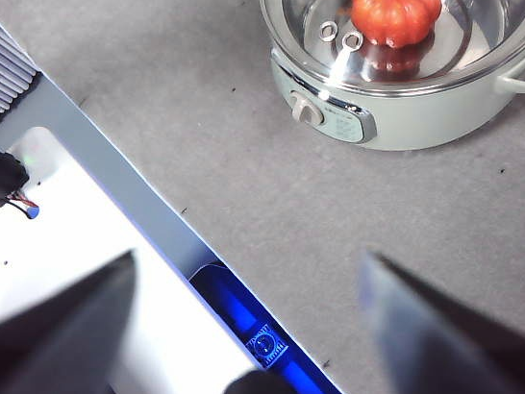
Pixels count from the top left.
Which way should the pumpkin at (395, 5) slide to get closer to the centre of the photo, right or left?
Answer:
left
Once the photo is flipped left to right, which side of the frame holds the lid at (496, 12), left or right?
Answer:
left
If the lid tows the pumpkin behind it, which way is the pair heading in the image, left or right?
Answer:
right
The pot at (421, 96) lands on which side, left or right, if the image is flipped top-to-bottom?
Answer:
right
